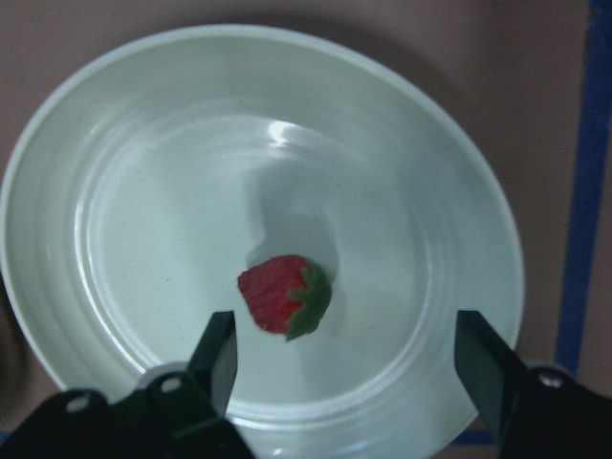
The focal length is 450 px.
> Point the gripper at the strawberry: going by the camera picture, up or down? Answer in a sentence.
Move the hand up.
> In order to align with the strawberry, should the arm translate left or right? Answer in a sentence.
That's left.
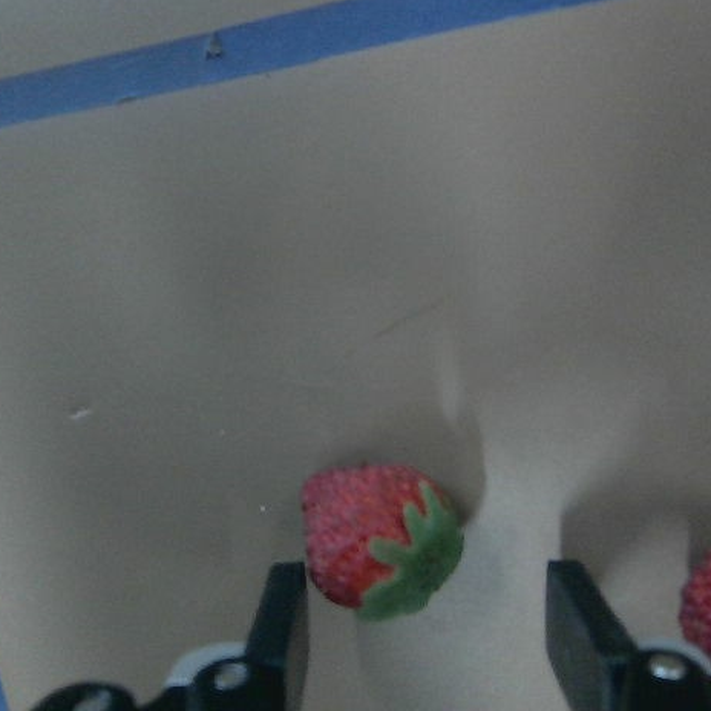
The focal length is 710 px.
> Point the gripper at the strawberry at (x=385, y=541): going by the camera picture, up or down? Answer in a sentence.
Move the hand up.
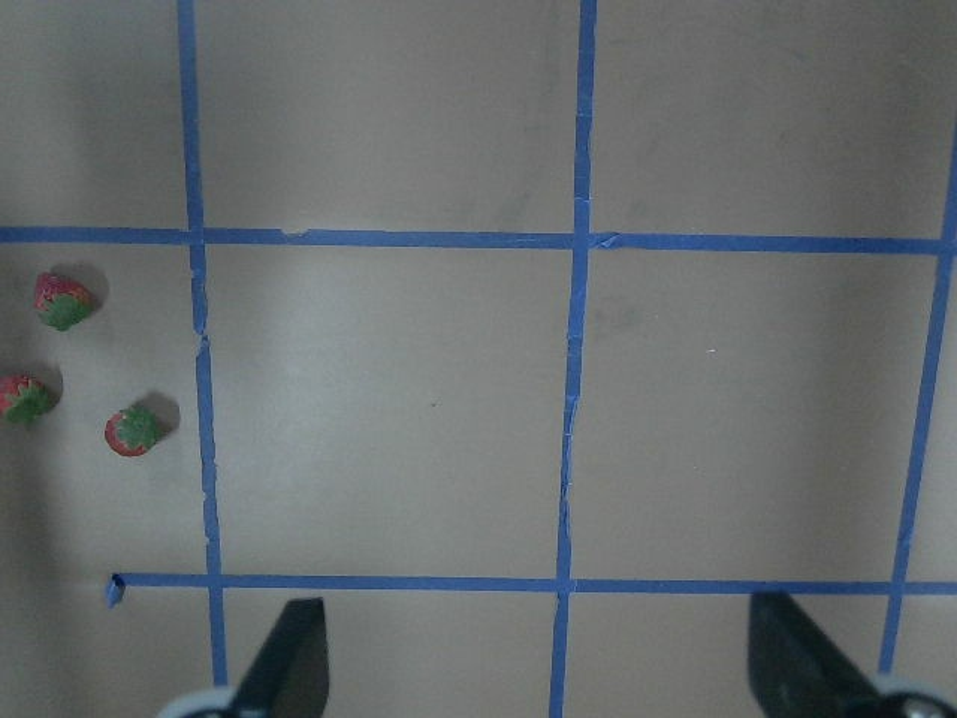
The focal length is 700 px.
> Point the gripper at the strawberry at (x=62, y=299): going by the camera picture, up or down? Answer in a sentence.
Move the hand up.
